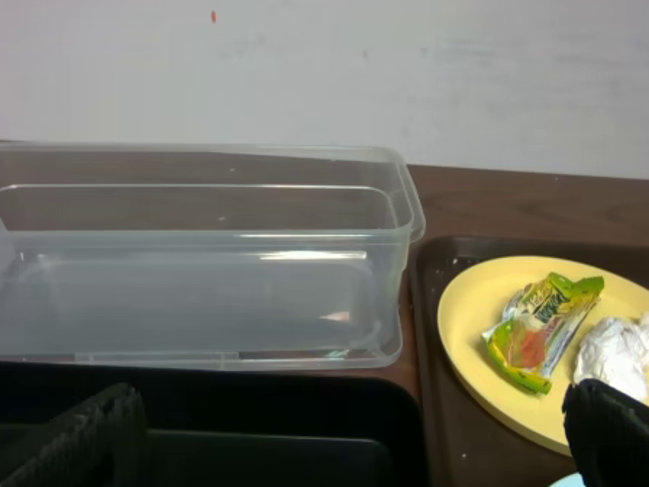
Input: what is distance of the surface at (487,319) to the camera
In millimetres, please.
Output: 343
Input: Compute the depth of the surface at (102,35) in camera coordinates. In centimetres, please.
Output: 54.8
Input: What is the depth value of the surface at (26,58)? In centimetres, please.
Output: 57.1
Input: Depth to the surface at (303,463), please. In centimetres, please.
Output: 25.4
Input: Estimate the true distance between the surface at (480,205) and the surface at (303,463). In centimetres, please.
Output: 34.9
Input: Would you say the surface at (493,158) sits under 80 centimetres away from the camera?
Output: Yep
